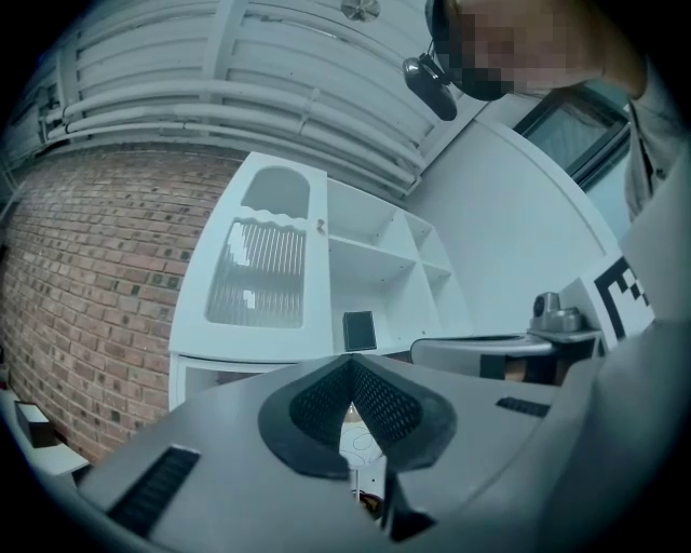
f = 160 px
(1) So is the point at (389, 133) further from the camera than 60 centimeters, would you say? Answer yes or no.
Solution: Yes.
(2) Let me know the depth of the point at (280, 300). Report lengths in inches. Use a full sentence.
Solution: The point at (280, 300) appears at a camera distance of 12.4 inches.
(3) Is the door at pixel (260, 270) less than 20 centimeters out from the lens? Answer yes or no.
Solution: No.
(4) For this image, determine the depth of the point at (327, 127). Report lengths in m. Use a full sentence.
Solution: The z-distance from the camera to the point at (327, 127) is 1.099 meters.
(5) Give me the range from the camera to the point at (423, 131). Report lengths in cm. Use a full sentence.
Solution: In this image, the depth of the point at (423, 131) is roughly 114.1 centimeters.
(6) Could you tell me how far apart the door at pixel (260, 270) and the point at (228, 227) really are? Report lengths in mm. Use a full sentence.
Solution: distance from the door at pixel (260, 270) to the point at (228, 227) is roughly 127 millimeters
